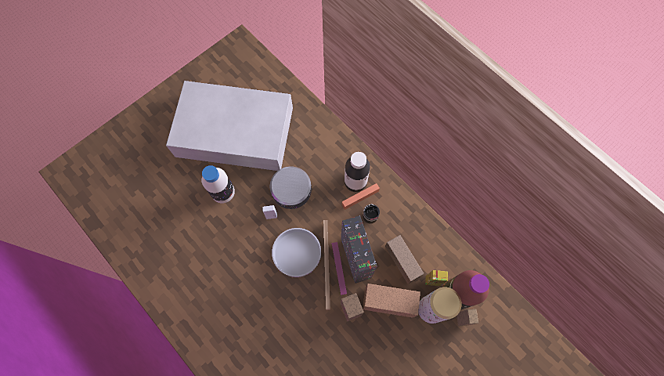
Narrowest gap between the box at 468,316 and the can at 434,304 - 2.3 cm
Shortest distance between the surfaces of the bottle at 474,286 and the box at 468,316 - 0.5 cm
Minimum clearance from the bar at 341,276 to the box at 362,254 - 0.9 cm
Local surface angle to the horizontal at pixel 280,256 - 0°
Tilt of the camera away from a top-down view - 19°
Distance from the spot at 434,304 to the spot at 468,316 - 8.9 cm
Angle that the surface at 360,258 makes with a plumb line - 90°
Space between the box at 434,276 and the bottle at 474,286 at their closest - 0.5 cm
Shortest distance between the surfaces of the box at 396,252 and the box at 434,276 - 1.0 cm
